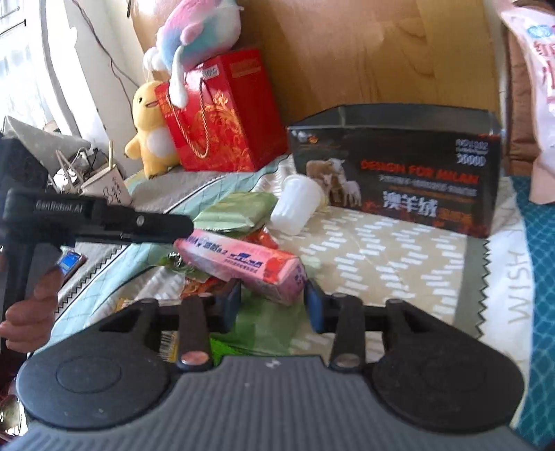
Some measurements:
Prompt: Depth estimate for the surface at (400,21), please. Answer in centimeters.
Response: Close to 21.7 cm.

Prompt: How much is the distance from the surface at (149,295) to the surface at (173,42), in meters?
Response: Straight line: 0.344 m.

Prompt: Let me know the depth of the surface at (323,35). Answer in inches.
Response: About 11.6 in.

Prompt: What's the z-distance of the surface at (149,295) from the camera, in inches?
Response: Approximately 8.7 in.

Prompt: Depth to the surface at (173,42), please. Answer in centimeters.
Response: 29.4 cm.

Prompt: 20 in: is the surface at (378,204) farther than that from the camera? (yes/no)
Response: No.

